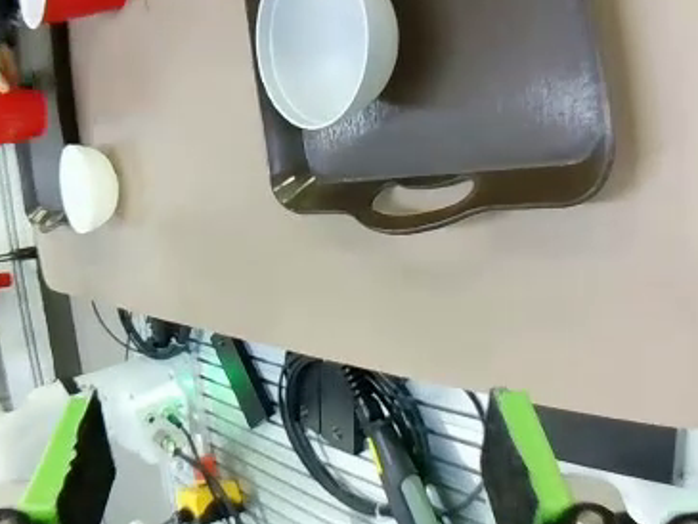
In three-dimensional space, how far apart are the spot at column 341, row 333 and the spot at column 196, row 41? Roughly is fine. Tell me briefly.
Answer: Estimated: 31 centimeters.
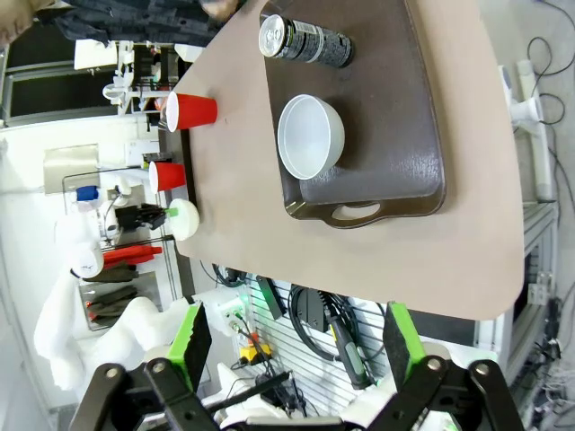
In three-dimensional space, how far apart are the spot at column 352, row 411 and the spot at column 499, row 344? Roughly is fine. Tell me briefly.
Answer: Estimated: 26 centimeters.
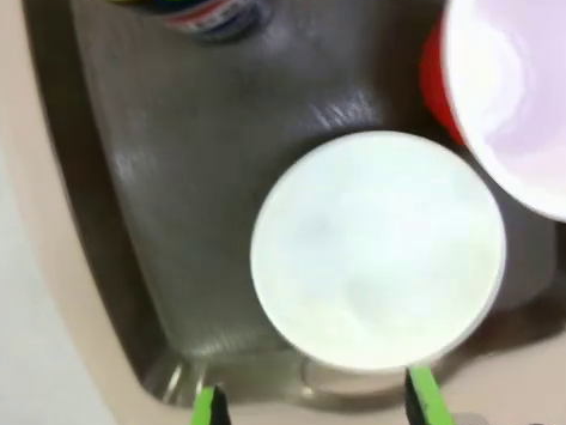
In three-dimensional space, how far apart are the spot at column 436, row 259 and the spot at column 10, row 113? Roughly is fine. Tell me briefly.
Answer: Estimated: 26 centimeters.
